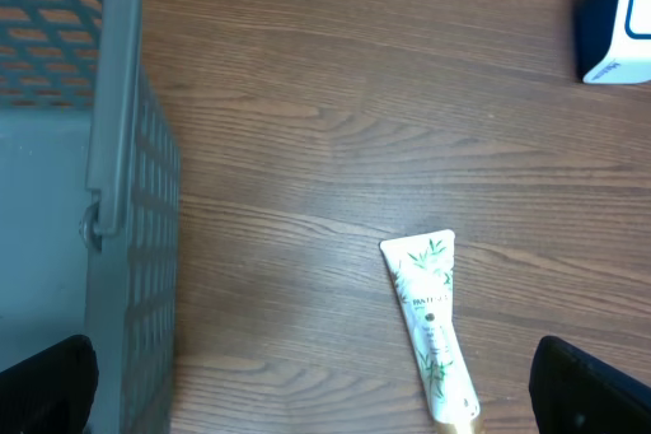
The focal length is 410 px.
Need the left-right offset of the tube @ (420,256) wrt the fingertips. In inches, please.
right: 4.7 in
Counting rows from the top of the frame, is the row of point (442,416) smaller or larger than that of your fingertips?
larger
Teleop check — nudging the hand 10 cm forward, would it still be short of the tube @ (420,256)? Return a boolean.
true
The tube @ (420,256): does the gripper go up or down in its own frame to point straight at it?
down
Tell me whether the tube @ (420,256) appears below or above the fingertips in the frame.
above
